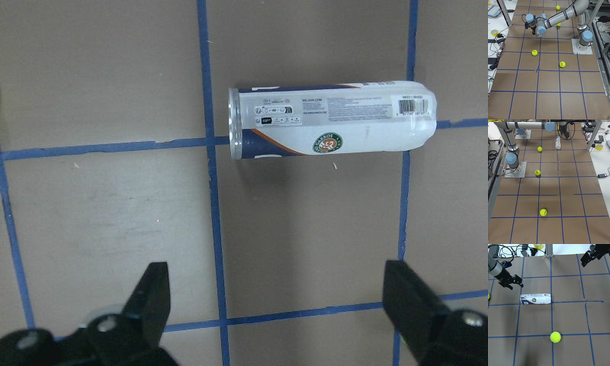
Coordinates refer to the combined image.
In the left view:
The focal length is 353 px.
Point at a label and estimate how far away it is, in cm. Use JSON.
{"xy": [335, 114], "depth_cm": 31.5}
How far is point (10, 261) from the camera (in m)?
0.39
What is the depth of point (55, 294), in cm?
40.9
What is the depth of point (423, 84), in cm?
36.4
